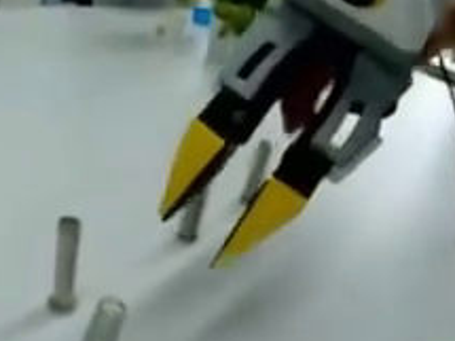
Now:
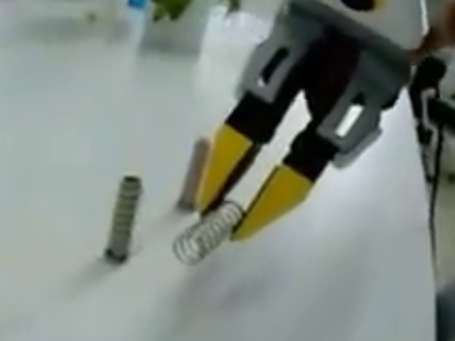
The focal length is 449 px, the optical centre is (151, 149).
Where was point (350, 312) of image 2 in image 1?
[387, 307]
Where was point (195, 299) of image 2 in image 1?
[248, 285]
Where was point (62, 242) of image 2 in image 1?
[131, 229]
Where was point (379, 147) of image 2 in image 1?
[428, 165]
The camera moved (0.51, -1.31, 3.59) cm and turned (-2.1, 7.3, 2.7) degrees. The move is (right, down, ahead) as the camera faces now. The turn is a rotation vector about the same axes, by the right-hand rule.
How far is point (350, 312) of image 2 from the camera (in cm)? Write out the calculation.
In image 1: (387, 307)
Lens distortion: too large to triangulate
Depth by eye: about 26.5 cm
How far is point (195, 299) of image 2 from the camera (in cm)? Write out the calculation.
In image 1: (248, 285)
Lens distortion: too large to triangulate
Depth by eye: about 26.0 cm
